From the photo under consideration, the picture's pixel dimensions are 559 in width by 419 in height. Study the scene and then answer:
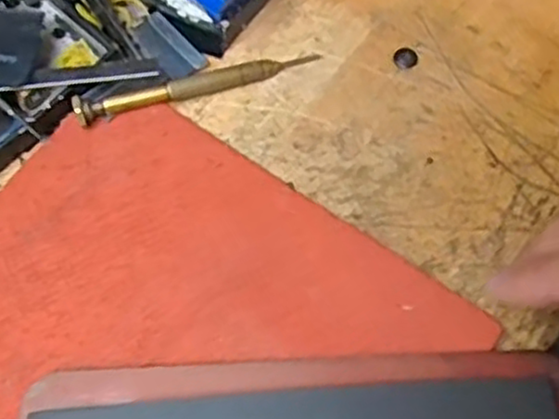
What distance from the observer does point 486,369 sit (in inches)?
10.51

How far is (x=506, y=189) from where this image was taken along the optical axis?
308mm

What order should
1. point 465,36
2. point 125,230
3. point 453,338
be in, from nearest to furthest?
point 453,338, point 125,230, point 465,36

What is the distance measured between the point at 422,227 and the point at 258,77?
0.099 m

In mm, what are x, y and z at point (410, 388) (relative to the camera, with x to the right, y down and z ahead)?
(47, 64, 266)

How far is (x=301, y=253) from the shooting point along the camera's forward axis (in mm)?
297

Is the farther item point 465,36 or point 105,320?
point 465,36

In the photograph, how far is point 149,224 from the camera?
0.306 m

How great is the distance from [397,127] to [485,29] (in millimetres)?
66

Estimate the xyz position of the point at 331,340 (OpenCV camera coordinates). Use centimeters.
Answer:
(2.0, 4.9, 28.0)

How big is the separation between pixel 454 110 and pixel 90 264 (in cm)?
16.8

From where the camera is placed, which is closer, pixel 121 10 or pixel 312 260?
pixel 312 260

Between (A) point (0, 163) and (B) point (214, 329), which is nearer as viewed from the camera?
(B) point (214, 329)

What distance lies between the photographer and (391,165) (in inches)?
12.43

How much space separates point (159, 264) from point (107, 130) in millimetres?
67

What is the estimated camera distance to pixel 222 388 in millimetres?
271

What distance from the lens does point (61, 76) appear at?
321mm

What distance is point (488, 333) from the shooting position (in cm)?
27.8

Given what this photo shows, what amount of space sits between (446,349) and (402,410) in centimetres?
3.0

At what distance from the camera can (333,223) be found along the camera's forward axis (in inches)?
11.90

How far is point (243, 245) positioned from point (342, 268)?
4.1cm

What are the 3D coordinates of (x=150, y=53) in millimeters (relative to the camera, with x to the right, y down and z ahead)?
(-59, -72, 341)

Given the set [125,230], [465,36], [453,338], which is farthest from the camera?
[465,36]
